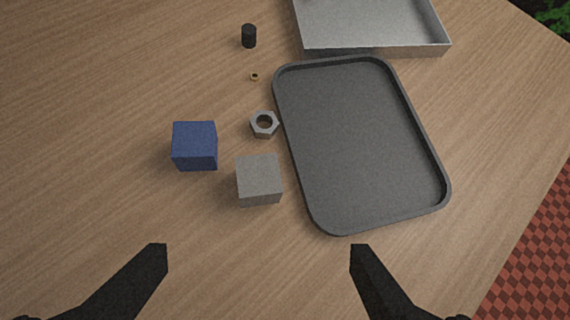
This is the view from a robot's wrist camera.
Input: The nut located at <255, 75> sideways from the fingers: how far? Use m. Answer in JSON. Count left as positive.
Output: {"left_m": 0.017}
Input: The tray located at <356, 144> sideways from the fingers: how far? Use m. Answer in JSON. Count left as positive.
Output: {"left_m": -0.090}
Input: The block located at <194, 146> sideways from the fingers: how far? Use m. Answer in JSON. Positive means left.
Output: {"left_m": 0.060}
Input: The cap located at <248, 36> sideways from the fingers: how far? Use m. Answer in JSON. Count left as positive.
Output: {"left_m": 0.023}
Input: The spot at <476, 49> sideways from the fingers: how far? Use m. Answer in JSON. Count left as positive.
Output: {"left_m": -0.274}
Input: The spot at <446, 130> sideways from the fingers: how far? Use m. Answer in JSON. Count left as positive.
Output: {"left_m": -0.198}
